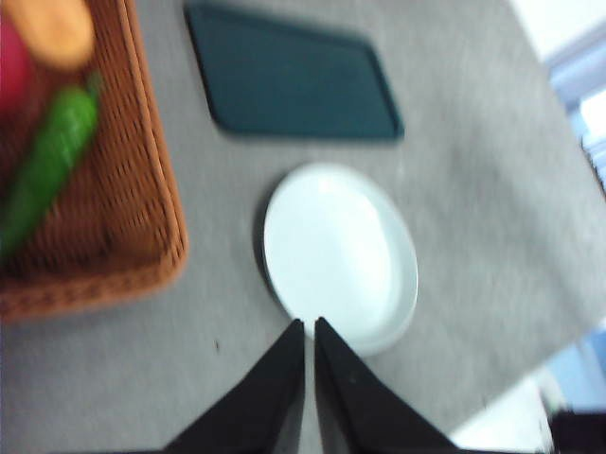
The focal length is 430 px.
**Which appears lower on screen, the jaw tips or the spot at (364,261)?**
The jaw tips

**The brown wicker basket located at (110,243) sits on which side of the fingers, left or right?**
Left

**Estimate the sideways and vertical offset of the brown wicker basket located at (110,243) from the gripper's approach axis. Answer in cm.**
14.1 cm left; 4.6 cm down

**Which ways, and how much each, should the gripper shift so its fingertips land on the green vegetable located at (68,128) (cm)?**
15.8 cm left; 3.3 cm up; 18.1 cm forward

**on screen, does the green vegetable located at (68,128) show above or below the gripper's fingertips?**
Above

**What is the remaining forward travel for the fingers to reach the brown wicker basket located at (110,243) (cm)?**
17.5 cm

